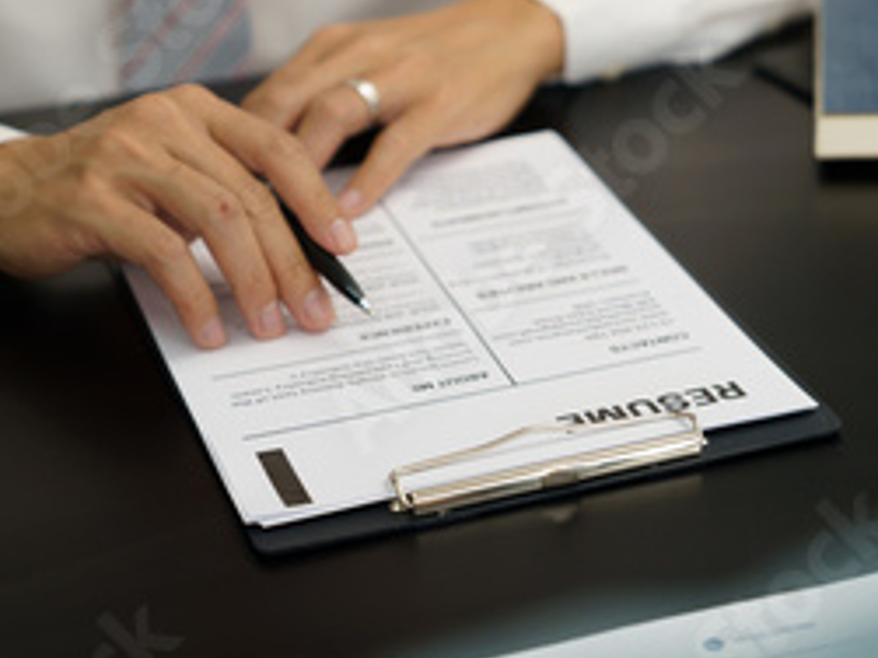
How far should the jaws open to grab the black pen near (x=327, y=264)? [millimeters] Digits only. Answer: 9
What would a ruler say the metal clip on clipboard near (x=547, y=467) is, lengthwise? [millimeters] Digits only. Answer: 115
What's the depth of the metal clip on clipboard near (x=547, y=467) in this frame? [millimeters] Digits only. Answer: 1055
